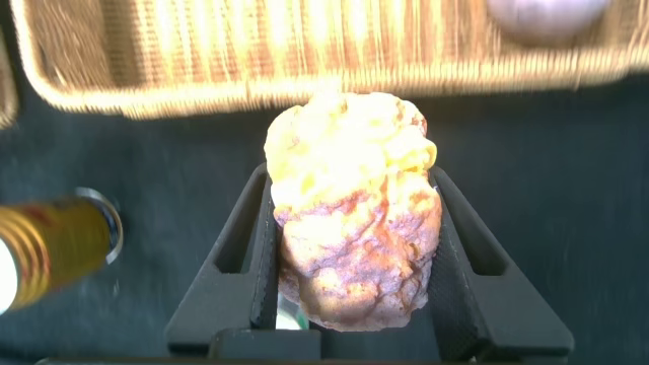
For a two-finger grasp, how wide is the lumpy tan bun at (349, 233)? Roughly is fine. About 5 cm
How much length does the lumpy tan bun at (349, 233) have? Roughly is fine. About 7 cm
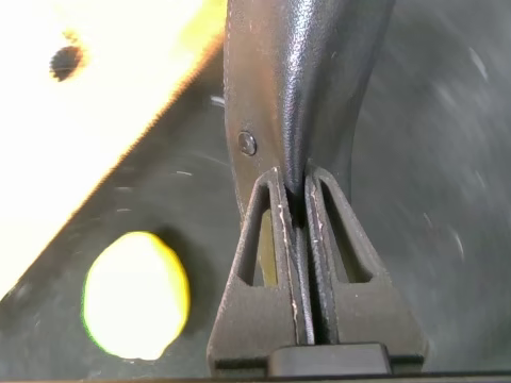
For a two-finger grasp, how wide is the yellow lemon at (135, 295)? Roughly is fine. About 8 cm
